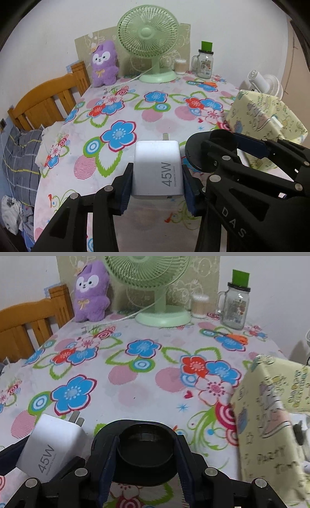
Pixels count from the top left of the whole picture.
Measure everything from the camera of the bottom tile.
Given 7 cm, is the black round holder at (145, 450) nearer the camera than that? Write 1 for yes and 0 for no.
Answer:
0
Farther one, the point at (5, 423) or the point at (196, 300)?
Answer:
It's the point at (196, 300).
Roughly how far is the black round holder at (145, 450) from the point at (90, 431) in the actual scene? Round it.
Answer:
Best guess: 13 cm.
